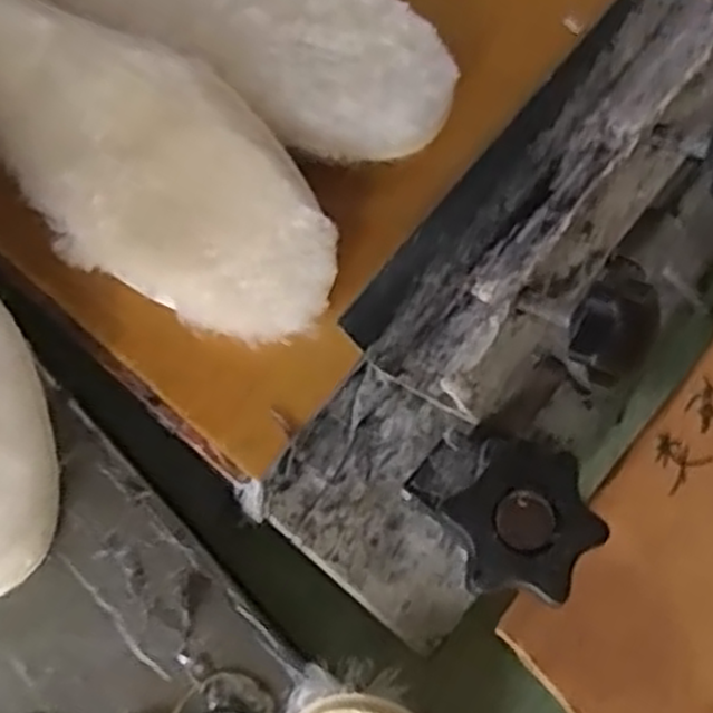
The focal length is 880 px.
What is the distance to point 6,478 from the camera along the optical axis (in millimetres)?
349

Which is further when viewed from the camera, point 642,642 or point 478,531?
point 642,642

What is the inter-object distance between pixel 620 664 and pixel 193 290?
0.214 metres

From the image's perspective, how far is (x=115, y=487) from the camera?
0.367 meters

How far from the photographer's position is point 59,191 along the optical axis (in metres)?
0.374

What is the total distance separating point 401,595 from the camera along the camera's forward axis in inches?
14.53

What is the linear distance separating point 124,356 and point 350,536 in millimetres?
124

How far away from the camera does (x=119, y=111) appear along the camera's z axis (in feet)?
1.202

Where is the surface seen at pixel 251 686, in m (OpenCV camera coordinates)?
(-0.040, 0.127, 0.352)

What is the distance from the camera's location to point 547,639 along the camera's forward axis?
29.9 cm

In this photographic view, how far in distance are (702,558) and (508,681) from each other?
123 mm

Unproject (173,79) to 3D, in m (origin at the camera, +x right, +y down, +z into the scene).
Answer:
(-0.077, -0.116, 0.360)

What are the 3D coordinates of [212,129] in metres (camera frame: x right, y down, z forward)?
(-0.060, -0.094, 0.358)

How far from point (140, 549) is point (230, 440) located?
56 mm

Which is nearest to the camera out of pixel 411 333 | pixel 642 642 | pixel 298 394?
pixel 642 642

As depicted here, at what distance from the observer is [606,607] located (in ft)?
1.001

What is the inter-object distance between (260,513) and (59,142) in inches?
7.08

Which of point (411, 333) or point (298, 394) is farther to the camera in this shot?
point (298, 394)

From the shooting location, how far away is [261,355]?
0.380 metres

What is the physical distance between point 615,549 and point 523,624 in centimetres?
4.1

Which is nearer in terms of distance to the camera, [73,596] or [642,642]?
[642,642]

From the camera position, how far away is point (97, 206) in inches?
14.61

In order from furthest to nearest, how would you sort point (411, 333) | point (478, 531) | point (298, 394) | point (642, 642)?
1. point (298, 394)
2. point (411, 333)
3. point (642, 642)
4. point (478, 531)
